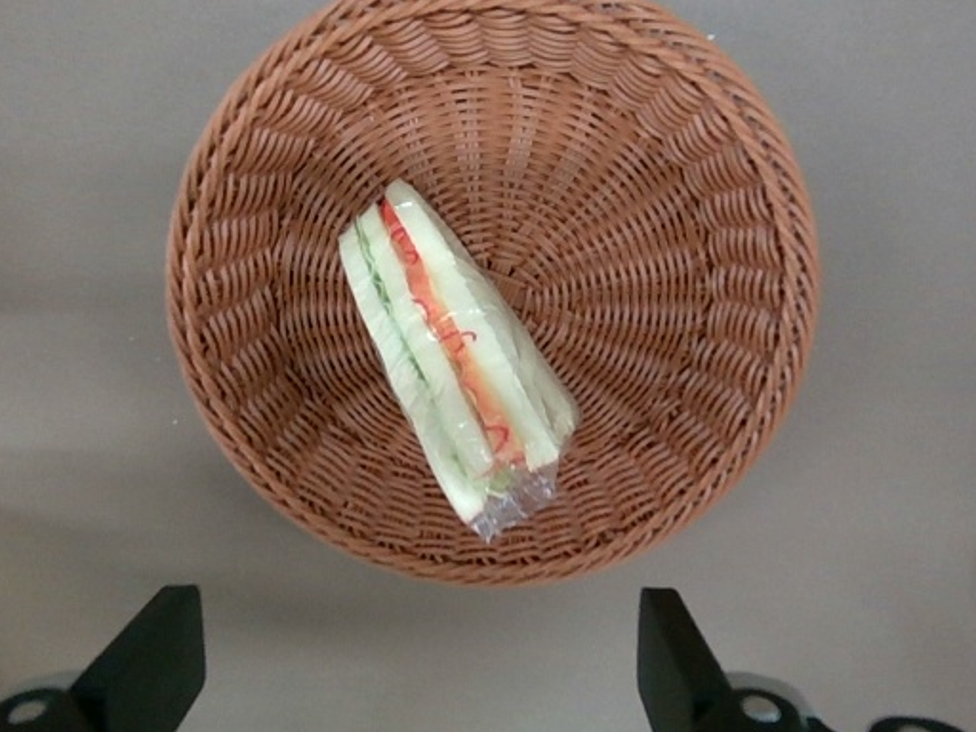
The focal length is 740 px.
**Question:** What's the remaining forward stroke to the sandwich at (x=454, y=357), in cm? Digits only.
**Answer:** 14.3

**Question:** How far to the side of the end effector does the sandwich at (x=454, y=357) lie, in cm? Digits only. Count right as positive.
**Answer:** 0.2

**Question:** need the TCP aimed at the sandwich at (x=454, y=357), camera frame up or down?
**Answer:** up

